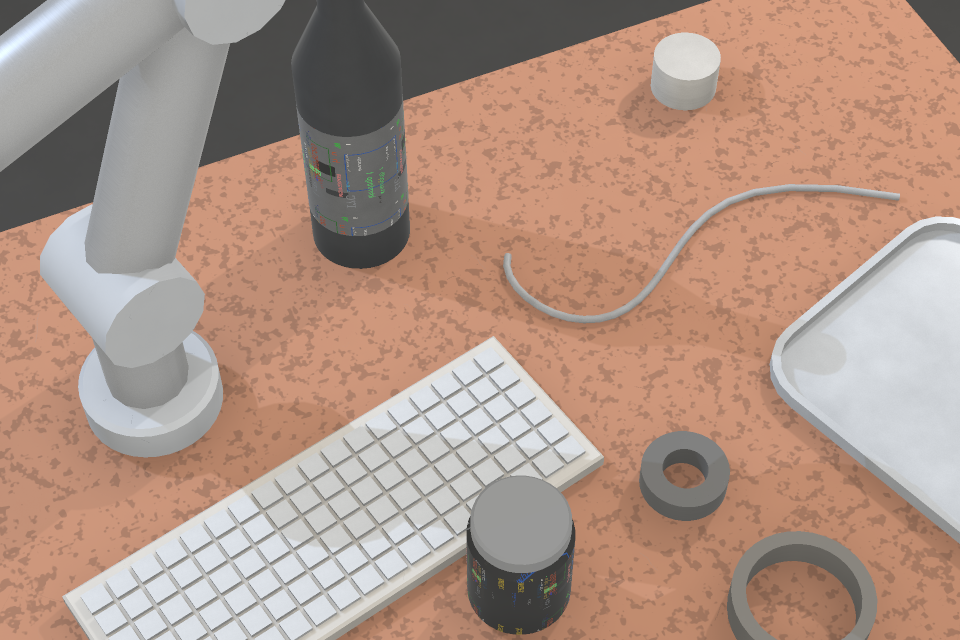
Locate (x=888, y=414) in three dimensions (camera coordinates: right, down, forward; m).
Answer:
(0.294, 0.068, 1.230)

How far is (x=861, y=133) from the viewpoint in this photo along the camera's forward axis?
54.90 inches

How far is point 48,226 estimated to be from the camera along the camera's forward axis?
133.9 cm

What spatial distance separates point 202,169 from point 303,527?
35.3 cm

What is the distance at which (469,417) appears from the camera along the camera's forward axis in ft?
3.98

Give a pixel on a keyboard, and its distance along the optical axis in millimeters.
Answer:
[344,515], 1166 millimeters

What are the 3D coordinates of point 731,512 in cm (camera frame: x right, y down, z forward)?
(17.5, 13.4, 118.6)

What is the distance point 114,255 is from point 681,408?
422 mm

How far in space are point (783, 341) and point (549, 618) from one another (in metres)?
0.29

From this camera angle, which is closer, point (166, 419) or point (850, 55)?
point (166, 419)

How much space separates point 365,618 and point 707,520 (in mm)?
246

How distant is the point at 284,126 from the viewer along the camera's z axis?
2.39 meters

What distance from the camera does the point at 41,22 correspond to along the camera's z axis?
36.72 inches

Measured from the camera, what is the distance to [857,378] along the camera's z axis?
1249 mm

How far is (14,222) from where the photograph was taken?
7.505 ft

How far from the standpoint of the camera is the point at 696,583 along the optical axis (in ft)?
3.79

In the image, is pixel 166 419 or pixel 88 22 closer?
pixel 88 22

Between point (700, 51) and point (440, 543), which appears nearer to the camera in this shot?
point (440, 543)
